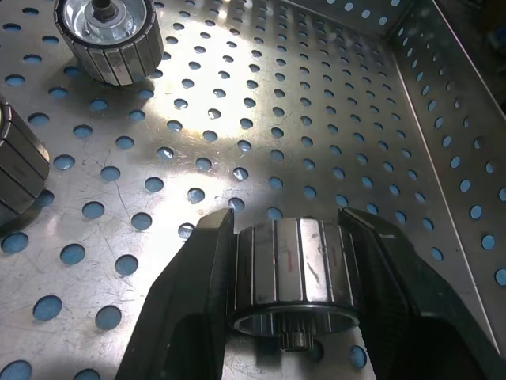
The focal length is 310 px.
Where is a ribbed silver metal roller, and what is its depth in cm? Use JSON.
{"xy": [294, 292], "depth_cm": 7.1}
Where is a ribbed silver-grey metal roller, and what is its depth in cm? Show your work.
Location: (113, 36)
Edge pixels: (66, 42), (162, 42)
Size in the image = 162 − 66 = 96 px
Actual size ≈ 3.7 cm
Distance from the camera = focal length × actual size / size in the image = 310 × 3.7 / 96 = 11.9 cm
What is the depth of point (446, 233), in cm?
16.4
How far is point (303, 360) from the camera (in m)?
0.10
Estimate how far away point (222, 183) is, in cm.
13.6
